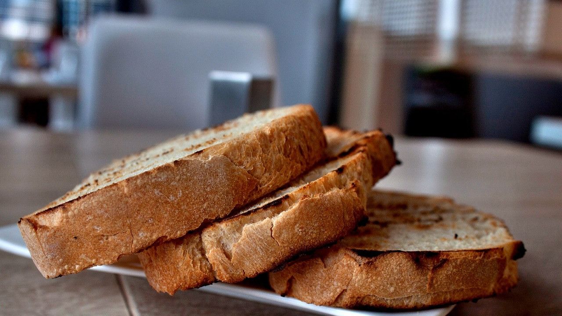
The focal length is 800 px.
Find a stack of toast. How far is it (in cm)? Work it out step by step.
Location: (278, 219)
Opposite edges: (22, 219), (522, 246)
Size in the image = √((522 − 22)² + (246 − 219)²) = 501 px
Actual size ≈ 18.2 cm
Distance = focal length × actual size ÷ size in the image = 800 × 18.2 ÷ 501 = 29.1 cm
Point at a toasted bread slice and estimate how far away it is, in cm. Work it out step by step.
Location: (171, 188)
Opposite edges: (30, 251), (319, 125)
Size in the image = √((319 − 30)² + (251 − 125)²) = 315 px
Actual size ≈ 11.5 cm
Distance = focal length × actual size ÷ size in the image = 800 × 11.5 ÷ 315 = 29.2 cm
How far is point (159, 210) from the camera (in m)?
0.286
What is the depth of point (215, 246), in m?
0.287
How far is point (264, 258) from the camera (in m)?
0.286
